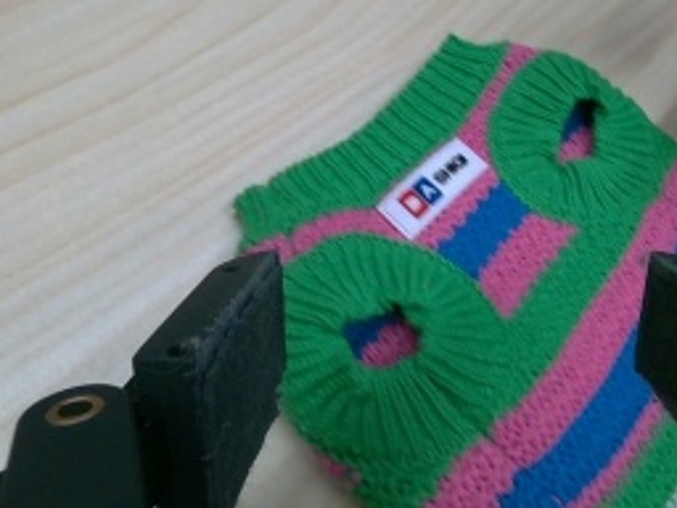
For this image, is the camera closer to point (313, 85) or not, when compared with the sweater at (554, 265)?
no
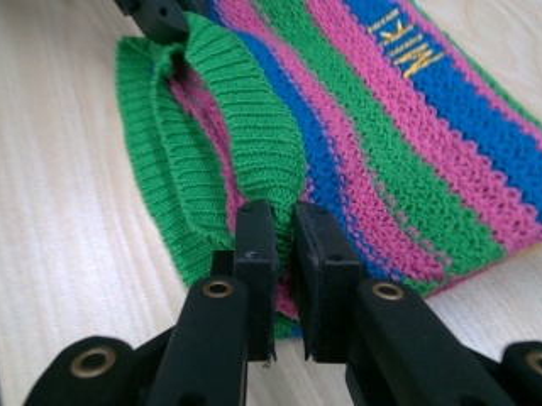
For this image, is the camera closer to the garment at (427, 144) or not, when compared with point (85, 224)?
yes
